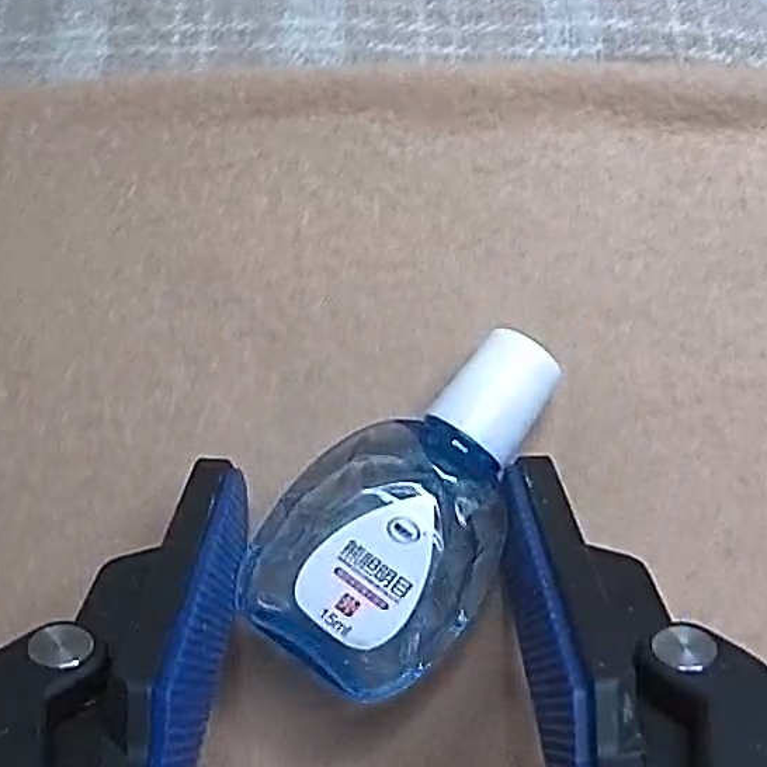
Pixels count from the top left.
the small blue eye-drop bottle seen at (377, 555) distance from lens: 10.7 cm
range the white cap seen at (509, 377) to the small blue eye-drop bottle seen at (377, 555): 3.4 cm
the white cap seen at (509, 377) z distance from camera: 12.5 cm
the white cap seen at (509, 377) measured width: 1.3 cm
